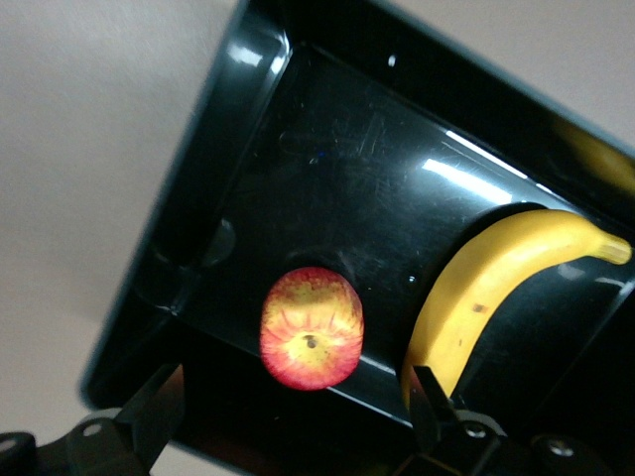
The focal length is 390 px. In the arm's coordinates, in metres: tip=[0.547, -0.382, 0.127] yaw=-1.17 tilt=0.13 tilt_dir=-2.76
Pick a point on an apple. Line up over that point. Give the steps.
Apple: at (312, 324)
Where the gripper would land: (303, 325)
Offset right in the image ≈ 0.006 m
Offset up in the image ≈ 0.001 m
Image right, in the arm's axes = (cos(yaw), sin(yaw)) = (cos(-1.17), sin(-1.17)) = (0.390, -0.921)
Image up, in the arm's axes = (-sin(yaw), cos(yaw)) = (0.921, 0.390)
Move = offset right · image right + offset up · image up = 0.006 · (0.390, -0.921) + 0.001 · (0.921, 0.390) = (0.003, -0.005) m
New position = tip + move = (0.547, -0.382) + (0.003, -0.005) = (0.550, -0.387) m
Length of the move = √(0.003² + (-0.005)²) = 0.006 m
Lined up to begin with (within 0.02 m)? 0.006 < 0.02, so yes
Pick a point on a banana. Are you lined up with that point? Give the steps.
Banana: at (530, 242)
Where the gripper would land: (303, 325)
Offset right in the image ≈ 0.144 m
Offset up in the image ≈ 0.041 m
Image right, in the arm's axes = (cos(yaw), sin(yaw)) = (cos(-1.17), sin(-1.17)) = (0.390, -0.921)
Image up, in the arm's axes = (-sin(yaw), cos(yaw)) = (0.921, 0.390)
Move = offset right · image right + offset up · image up = 0.144 · (0.390, -0.921) + 0.041 · (0.921, 0.390) = (0.094, -0.117) m
New position = tip + move = (0.547, -0.382) + (0.094, -0.117) = (0.641, -0.499) m
Length of the move = √(0.094² + (-0.117)²) = 0.150 m
Lined up (within 0.02 m)? 0.150 ≥ 0.02, so no
